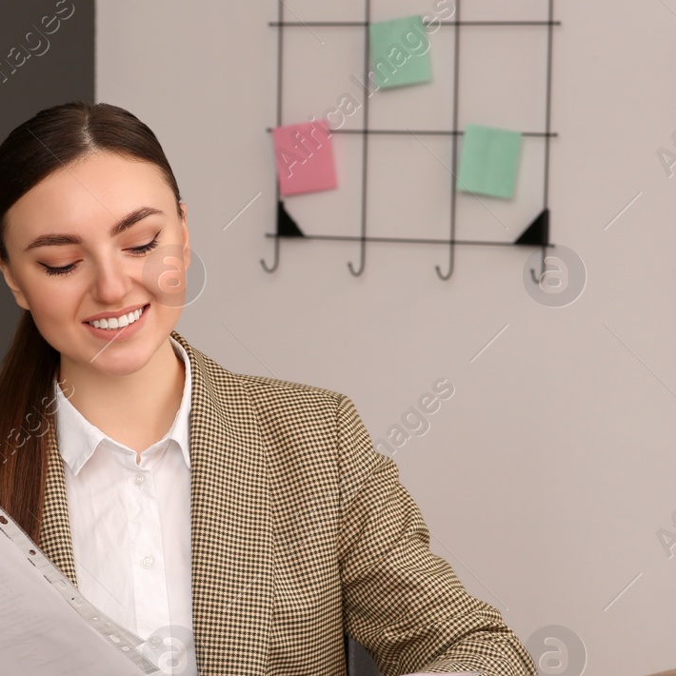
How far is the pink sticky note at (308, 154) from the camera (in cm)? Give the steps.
Endpoints: (299, 123), (309, 193)
True size ≈ 8.1 cm
Size in the image = sqrt((309 - 299)^2 + (193 - 123)^2) = 71 px
Focal length ≈ 4170 px
Distance = focal length * true size / size in the image = 4170 * 8.1 / 71 = 475.7 cm
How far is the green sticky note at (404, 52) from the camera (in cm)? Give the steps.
Endpoints: (400, 17), (400, 87)
True size ≈ 7.8 cm
Size in the image = 87 - 17 = 70 px
Distance = focal length * true size / size in the image = 4170 * 7.8 / 70 = 464.7 cm
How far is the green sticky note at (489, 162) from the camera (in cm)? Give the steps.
Endpoints: (493, 127), (484, 196)
True size ≈ 7.8 cm
Size in the image = sqrt((493 - 484)^2 + (196 - 127)^2) = 70 px
Distance = focal length * true size / size in the image = 4170 * 7.8 / 70 = 464.7 cm
